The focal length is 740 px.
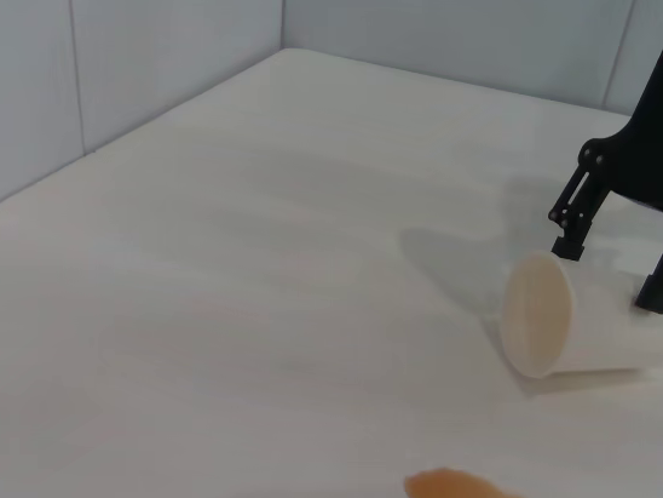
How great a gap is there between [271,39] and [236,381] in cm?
59.0

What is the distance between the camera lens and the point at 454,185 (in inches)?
25.13

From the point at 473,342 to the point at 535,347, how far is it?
40 mm

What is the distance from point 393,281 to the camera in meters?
0.501

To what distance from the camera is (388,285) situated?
0.496 m

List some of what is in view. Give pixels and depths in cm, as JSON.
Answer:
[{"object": "tipped paper cup", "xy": [565, 319], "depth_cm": 40.3}]

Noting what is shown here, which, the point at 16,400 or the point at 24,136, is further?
the point at 24,136

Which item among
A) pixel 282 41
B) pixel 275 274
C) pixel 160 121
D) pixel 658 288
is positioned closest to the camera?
pixel 658 288

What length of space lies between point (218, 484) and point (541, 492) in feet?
0.505

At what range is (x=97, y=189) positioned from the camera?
56.5 cm

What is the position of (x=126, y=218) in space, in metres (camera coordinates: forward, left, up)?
(0.533, 0.147, 0.022)

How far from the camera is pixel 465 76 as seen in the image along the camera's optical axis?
88.1cm

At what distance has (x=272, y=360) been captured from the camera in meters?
0.418

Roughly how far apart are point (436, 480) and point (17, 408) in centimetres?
20.7

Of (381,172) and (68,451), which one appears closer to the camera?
(68,451)

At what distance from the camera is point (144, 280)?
0.471 m

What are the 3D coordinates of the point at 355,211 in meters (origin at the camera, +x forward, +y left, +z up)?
(0.580, -0.019, 0.030)

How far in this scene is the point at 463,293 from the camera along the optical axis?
497 millimetres
